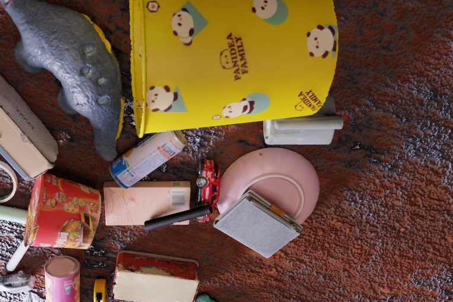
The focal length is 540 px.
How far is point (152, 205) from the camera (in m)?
0.991
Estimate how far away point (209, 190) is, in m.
0.957
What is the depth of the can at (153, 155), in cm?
93.2
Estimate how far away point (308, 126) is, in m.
0.829
